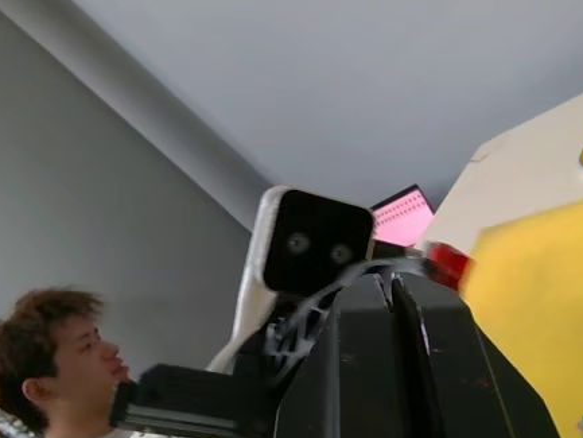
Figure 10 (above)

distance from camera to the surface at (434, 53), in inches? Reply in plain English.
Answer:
The depth of the surface at (434, 53) is 31.5 in.
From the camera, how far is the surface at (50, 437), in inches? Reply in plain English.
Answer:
The depth of the surface at (50, 437) is 34.8 in.
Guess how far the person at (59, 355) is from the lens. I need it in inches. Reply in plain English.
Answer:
The person at (59, 355) sits 35.3 in from the camera.
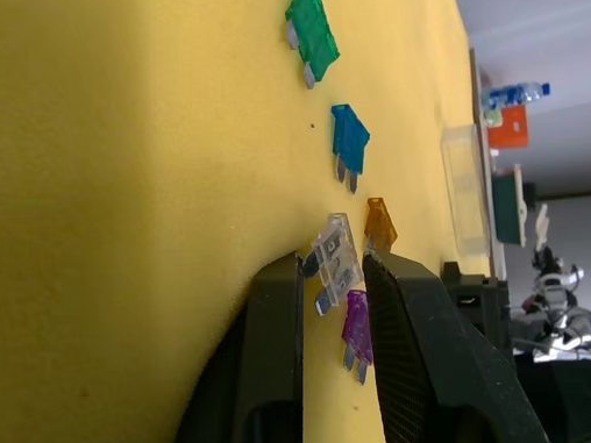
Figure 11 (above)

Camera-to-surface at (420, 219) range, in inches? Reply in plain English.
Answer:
Seen from the camera, the surface at (420, 219) lies at a depth of 8.9 in.
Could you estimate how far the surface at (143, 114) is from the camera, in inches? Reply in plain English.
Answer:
From where the picture was taken, the surface at (143, 114) is about 2.6 in away.
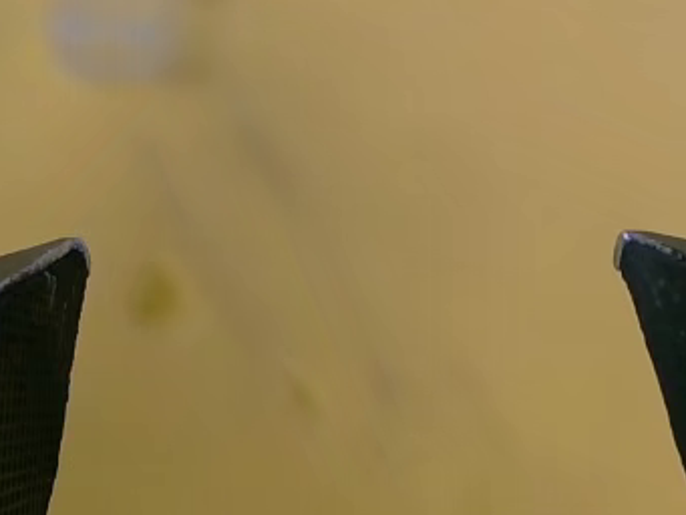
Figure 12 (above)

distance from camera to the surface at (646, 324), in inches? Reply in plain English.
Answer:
Along the camera's viewing axis, the surface at (646, 324) is 4.0 in out.
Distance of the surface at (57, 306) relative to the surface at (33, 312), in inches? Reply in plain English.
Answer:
The surface at (57, 306) lies at a distance from the surface at (33, 312) of about 0.4 in.
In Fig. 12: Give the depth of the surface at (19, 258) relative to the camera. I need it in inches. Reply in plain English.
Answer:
Along the camera's viewing axis, the surface at (19, 258) is 3.4 in out.
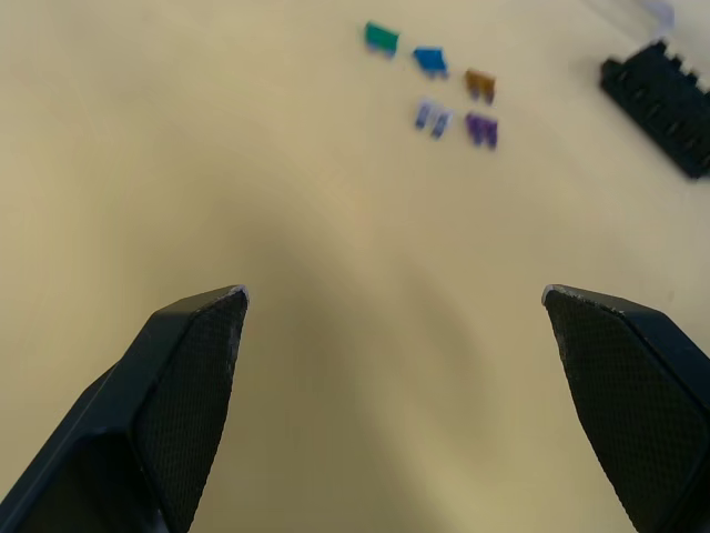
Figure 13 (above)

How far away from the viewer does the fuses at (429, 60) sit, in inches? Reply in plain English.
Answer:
Seen from the camera, the fuses at (429, 60) lie at a depth of 9.4 in.
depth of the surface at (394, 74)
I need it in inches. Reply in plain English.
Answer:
The depth of the surface at (394, 74) is 9.0 in.
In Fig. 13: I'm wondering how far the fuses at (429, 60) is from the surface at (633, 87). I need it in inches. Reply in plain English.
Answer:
A string stretched from the surface at (633, 87) to the fuses at (429, 60) would measure 6.0 in.
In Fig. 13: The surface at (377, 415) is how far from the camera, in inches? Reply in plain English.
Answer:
The surface at (377, 415) is at a depth of 5.4 in.
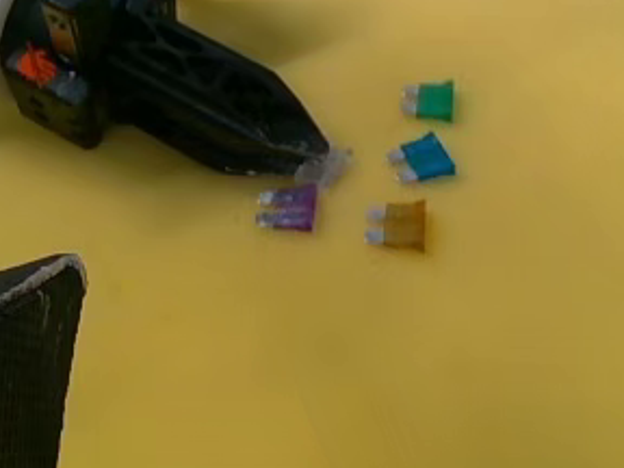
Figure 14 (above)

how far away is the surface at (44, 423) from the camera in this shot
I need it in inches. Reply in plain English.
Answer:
Judging by eye, the surface at (44, 423) is 3.5 in from the camera.
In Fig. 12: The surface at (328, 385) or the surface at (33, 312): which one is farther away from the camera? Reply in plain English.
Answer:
From the camera's viewpoint, the farther of the surface at (328, 385) and the surface at (33, 312) is the surface at (328, 385).
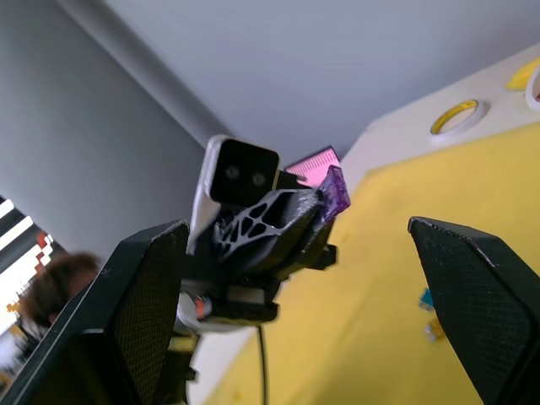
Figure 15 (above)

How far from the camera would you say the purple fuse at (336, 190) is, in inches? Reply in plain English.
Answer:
In camera coordinates, the purple fuse at (336, 190) has a depth of 4.1 in.
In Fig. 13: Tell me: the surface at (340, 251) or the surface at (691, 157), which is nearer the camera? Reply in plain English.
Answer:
Measured from the camera, the closer of the surface at (340, 251) and the surface at (691, 157) is the surface at (340, 251).
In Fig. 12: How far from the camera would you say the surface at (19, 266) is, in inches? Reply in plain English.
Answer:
Relative to the camera, the surface at (19, 266) sits at a depth of 3.2 in.
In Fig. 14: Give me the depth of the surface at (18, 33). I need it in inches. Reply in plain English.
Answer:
The image puts the surface at (18, 33) at a depth of 10.9 in.
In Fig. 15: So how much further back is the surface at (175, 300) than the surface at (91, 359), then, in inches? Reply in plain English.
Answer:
The range offset of the surface at (175, 300) beyond the surface at (91, 359) is 1.3 in.
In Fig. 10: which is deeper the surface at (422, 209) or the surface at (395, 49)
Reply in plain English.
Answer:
From the camera's viewpoint, the farther of the surface at (422, 209) and the surface at (395, 49) is the surface at (422, 209).
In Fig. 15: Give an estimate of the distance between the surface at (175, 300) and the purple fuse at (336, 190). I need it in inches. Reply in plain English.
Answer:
The estimated distance from the purple fuse at (336, 190) to the surface at (175, 300) is 2.2 in.
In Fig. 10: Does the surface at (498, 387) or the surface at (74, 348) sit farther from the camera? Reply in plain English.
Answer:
Of the two, the surface at (498, 387) and the surface at (74, 348), the farther is the surface at (74, 348).
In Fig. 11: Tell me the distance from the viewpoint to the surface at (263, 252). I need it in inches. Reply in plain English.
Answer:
The surface at (263, 252) is at a depth of 3.5 in.
